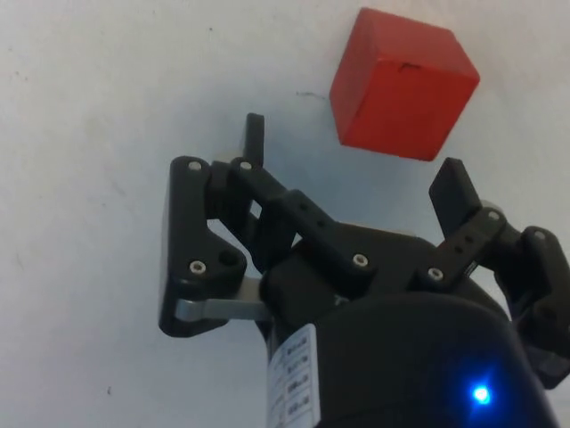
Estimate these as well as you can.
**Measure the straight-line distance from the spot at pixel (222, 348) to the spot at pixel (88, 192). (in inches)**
The 3D distance between the spot at pixel (222, 348) and the spot at pixel (88, 192) comes to 7.3 inches.

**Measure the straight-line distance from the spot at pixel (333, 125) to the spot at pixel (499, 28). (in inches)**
The 3D distance between the spot at pixel (333, 125) and the spot at pixel (499, 28) comes to 3.8 inches.

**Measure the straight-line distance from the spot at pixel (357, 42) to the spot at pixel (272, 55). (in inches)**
The 3D distance between the spot at pixel (357, 42) and the spot at pixel (272, 55) comes to 1.8 inches.

